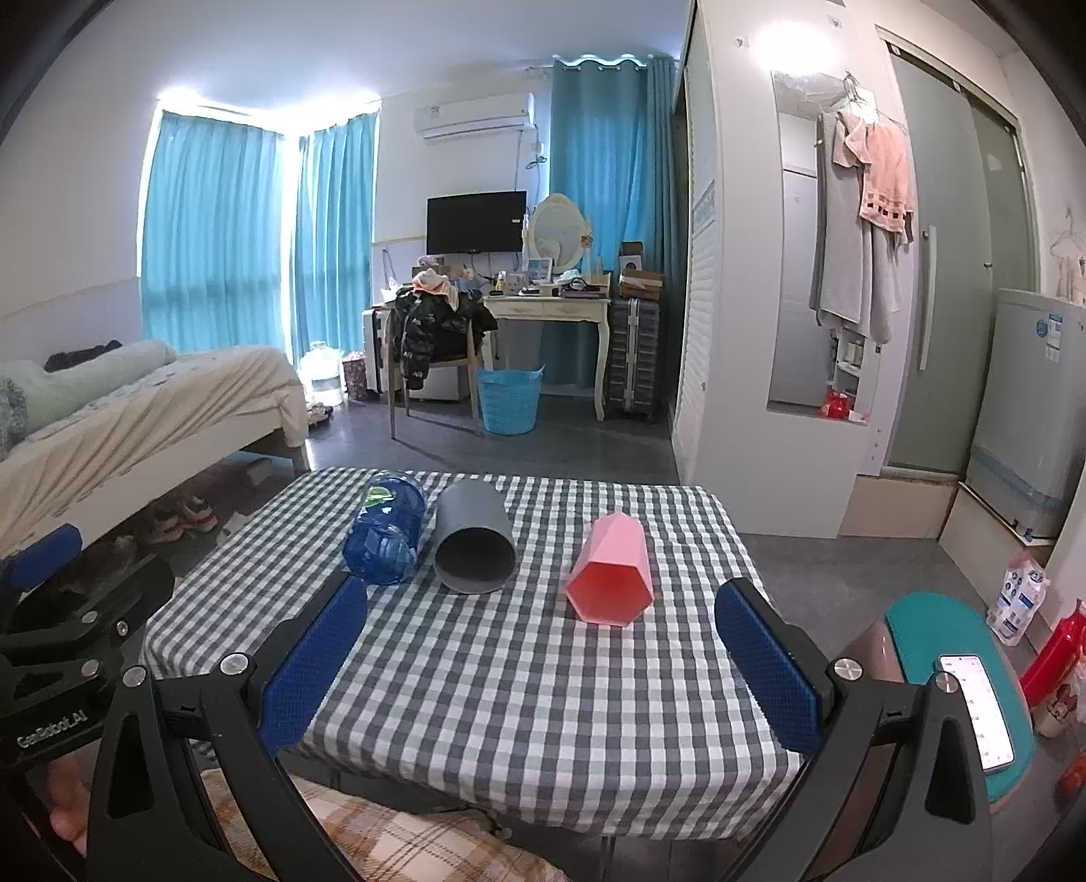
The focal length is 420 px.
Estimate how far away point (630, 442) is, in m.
2.12
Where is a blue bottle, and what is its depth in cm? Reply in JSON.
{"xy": [382, 537], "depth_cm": 32.8}
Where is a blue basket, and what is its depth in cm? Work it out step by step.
Location: (507, 393)
Opposite edges: (510, 370), (511, 434)
Size in the image = √((511 - 510)² + (434 - 370)²) = 64 px
Real size ≈ 33.4 cm
Depth = focal length × real size / size in the image = 420 × 33.4 / 64 = 219.2 cm
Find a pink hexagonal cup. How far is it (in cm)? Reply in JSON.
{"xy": [609, 589], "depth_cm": 30.2}
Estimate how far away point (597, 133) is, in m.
2.15
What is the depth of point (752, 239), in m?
0.96
